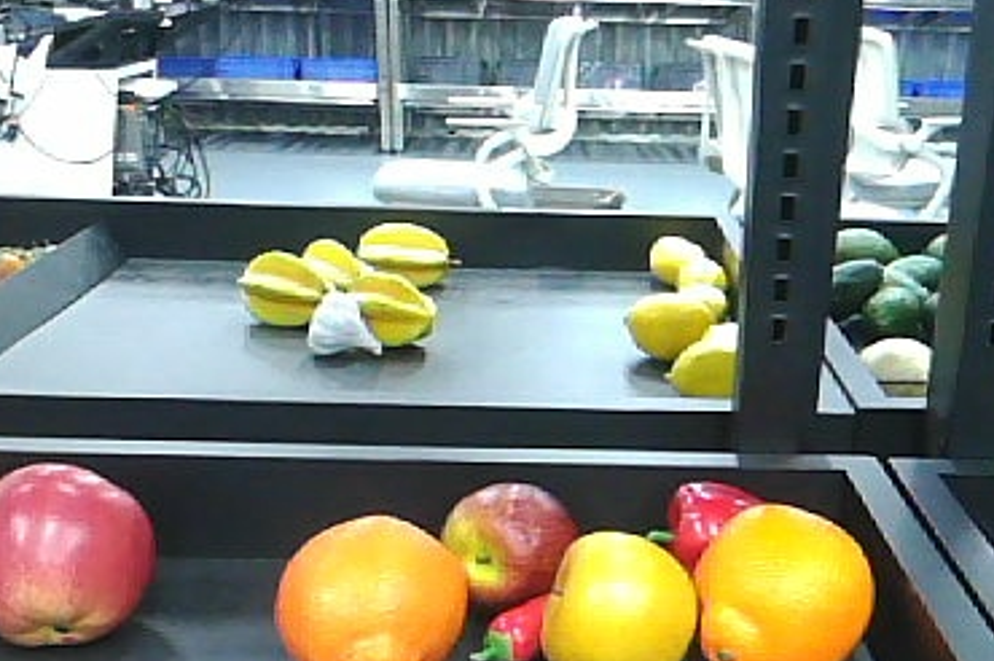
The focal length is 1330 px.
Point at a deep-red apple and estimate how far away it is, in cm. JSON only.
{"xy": [60, 560], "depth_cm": 68.5}
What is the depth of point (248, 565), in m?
0.83
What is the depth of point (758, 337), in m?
0.82
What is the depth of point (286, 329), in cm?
131.7
